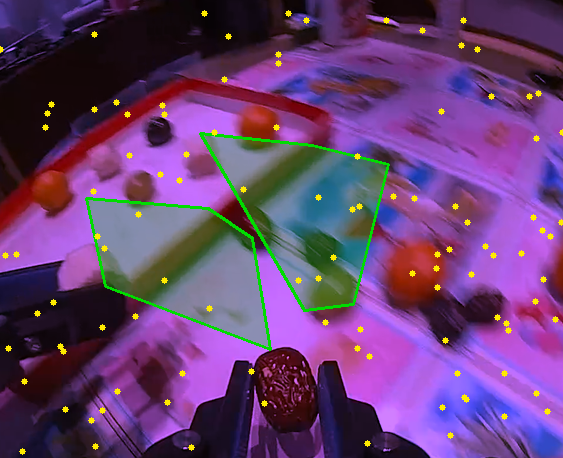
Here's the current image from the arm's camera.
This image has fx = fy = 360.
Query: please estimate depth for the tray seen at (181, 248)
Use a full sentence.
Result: The distance from the camera to the tray seen at (181, 248) comes out to 20.5 cm.
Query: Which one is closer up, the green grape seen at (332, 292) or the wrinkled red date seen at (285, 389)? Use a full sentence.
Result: Comparing the green grape seen at (332, 292) with the wrinkled red date seen at (285, 389), the nearer to the camera is the wrinkled red date.
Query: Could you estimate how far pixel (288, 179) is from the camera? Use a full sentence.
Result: From the viewpoint of this photo, pixel (288, 179) is 27.2 cm away.
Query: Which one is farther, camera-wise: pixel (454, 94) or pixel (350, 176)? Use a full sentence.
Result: Comparing how far pixel (454, 94) and pixel (350, 176) are from the camera, the farther is pixel (454, 94).
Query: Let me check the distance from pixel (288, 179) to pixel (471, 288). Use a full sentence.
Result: A straight line from pixel (288, 179) to pixel (471, 288) would be 15.2 cm long.
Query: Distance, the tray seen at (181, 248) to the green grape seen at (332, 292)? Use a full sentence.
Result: From the tray seen at (181, 248) to the green grape seen at (332, 292) it is 9.1 cm.
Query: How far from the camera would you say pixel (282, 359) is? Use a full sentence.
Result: The scene depth at pixel (282, 359) is 11.3 cm.
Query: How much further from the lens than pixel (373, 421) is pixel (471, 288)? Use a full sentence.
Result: The range offset of pixel (471, 288) beyond pixel (373, 421) is 10.4 cm.
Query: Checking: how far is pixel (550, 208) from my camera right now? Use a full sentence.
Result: The depth of pixel (550, 208) is 22.4 cm.
